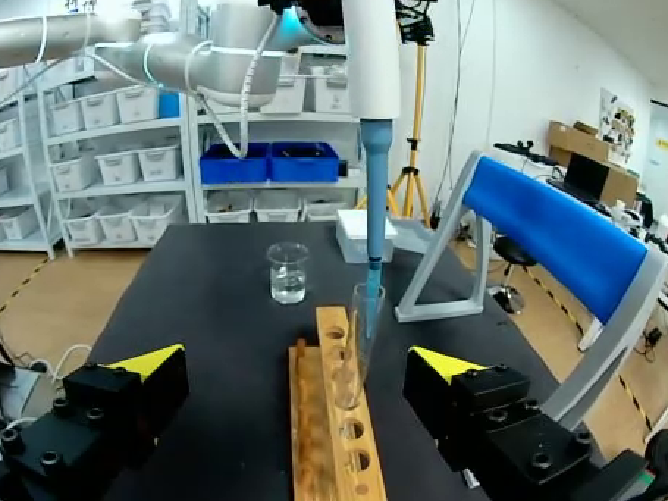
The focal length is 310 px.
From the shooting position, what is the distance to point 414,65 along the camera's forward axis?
207.2cm

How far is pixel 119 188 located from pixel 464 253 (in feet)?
8.609

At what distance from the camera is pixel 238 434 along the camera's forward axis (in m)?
0.286

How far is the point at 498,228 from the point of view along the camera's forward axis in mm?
319

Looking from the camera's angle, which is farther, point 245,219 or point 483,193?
point 245,219

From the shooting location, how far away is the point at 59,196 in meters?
1.563

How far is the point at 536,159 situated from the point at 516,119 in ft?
3.152

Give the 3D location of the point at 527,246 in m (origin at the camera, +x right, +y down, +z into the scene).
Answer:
(0.198, -0.003, 0.271)

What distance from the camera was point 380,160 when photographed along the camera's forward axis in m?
0.152

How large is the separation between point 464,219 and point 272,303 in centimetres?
267.6

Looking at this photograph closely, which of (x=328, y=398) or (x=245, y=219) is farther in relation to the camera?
(x=245, y=219)

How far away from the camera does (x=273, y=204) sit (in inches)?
81.74

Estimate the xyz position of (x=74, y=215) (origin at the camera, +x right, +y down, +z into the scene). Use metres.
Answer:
(-2.029, -0.270, 1.796)

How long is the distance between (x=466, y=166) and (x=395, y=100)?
11.53 inches

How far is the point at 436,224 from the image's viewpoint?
106.68 inches

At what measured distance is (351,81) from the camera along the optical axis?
0.132 meters

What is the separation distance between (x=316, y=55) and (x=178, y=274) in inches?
66.82

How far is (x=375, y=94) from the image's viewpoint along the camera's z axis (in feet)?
0.421

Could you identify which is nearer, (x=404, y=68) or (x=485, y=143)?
(x=404, y=68)

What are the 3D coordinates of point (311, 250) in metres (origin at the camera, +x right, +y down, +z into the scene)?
(-0.047, 0.000, 0.666)

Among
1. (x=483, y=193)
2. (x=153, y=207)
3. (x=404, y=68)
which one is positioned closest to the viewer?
(x=483, y=193)

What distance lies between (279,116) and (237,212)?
669 millimetres

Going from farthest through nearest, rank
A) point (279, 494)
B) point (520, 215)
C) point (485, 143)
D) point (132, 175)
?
point (485, 143)
point (132, 175)
point (520, 215)
point (279, 494)
